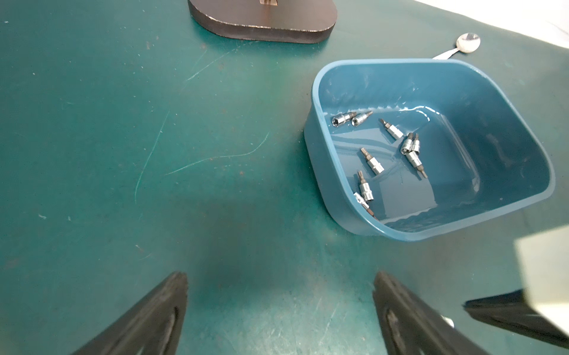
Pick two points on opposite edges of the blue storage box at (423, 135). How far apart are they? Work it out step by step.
Real span ≈ 16.9 cm
Endpoints: (402, 59), (450, 231)
Span in the image = √((450 − 402)² + (231 − 59)²) = 179 px
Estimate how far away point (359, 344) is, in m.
0.17
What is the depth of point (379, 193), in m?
0.22
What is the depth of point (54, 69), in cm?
20.2
